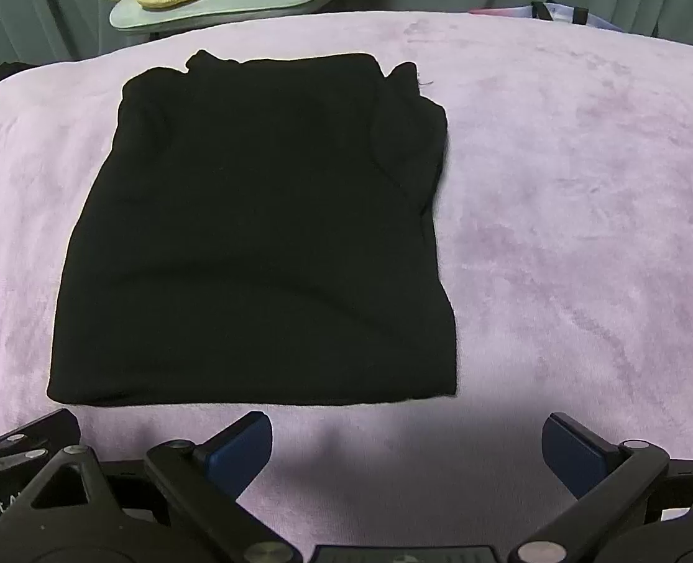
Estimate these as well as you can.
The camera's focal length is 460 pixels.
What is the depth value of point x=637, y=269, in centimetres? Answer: The depth is 24 cm.
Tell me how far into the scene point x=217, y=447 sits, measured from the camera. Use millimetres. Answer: That's 100 mm.
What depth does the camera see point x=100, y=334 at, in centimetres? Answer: 24 cm.
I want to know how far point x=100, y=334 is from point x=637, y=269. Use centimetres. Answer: About 32 cm, straight-line.
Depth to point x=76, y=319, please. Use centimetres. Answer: I'd estimate 24 cm.
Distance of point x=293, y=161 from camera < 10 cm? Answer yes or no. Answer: no
